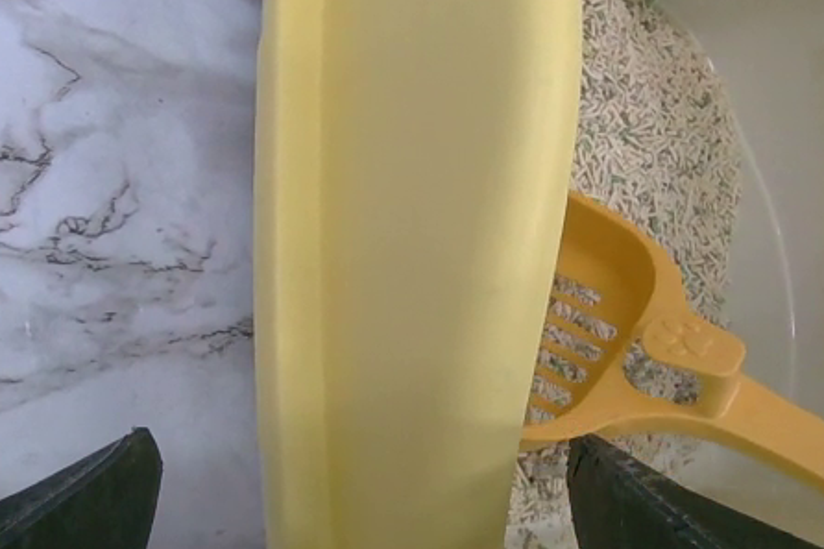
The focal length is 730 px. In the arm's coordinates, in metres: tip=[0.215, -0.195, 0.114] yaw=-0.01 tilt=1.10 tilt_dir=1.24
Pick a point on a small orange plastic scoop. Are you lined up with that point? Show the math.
Small orange plastic scoop: pixel (618, 296)
Where the gripper would land if it went straight down: (329, 453)
Offset right in the picture ~ 0.116 m
Offset up in the picture ~ 0.052 m
Picture right, in the arm's axes = (cos(yaw), sin(yaw)) = (cos(-0.01), sin(-0.01)) = (1.000, -0.010)
Picture up, in the arm's axes = (-sin(yaw), cos(yaw)) = (0.010, 1.000)
Move = offset right * picture right + offset up * picture up = 0.116 * (1.000, -0.010) + 0.052 * (0.010, 1.000) = (0.117, 0.051) m
Goal = tip + move = (0.215, -0.195) + (0.117, 0.051) = (0.332, -0.144) m
Distance to move = sqrt(0.117**2 + 0.051**2) = 0.128 m
Lined up (within 0.02 m)? 0.128 >= 0.02, so no
